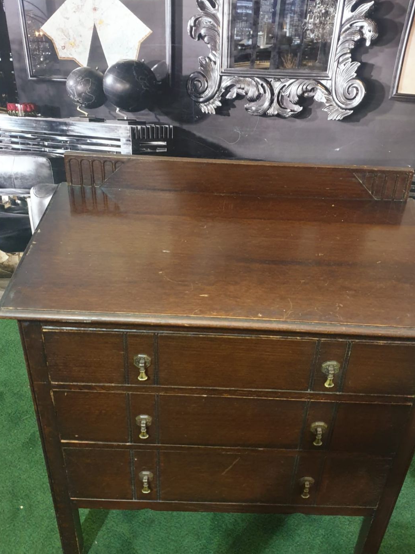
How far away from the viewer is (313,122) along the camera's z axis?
2.28 meters

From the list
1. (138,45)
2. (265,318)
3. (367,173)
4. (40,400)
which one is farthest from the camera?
(138,45)

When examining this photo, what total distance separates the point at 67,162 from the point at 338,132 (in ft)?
4.33

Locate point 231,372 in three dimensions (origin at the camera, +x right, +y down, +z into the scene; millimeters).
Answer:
(69, 268, 1355)

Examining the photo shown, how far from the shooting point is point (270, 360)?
1322 mm

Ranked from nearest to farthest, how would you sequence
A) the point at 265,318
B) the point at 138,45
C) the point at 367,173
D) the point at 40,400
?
the point at 265,318, the point at 40,400, the point at 367,173, the point at 138,45

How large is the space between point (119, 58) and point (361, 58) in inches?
44.7

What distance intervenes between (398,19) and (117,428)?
205 centimetres

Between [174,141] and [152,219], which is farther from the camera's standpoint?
[174,141]

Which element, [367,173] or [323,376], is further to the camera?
[367,173]

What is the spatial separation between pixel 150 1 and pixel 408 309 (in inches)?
68.6

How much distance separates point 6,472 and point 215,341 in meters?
1.40

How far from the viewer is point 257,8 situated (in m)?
2.05

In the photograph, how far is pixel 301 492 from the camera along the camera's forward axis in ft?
5.37

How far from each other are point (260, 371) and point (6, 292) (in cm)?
72

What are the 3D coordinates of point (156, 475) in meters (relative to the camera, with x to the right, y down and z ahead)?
(-0.17, 0.66, 1.62)

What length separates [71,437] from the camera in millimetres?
1512

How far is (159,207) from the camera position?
173cm

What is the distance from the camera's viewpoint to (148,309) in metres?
1.21

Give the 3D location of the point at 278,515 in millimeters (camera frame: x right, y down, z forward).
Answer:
(292, 977, 1989)

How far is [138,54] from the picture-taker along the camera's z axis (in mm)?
2190

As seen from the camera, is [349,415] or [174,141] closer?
[349,415]

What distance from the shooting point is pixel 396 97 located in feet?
7.24
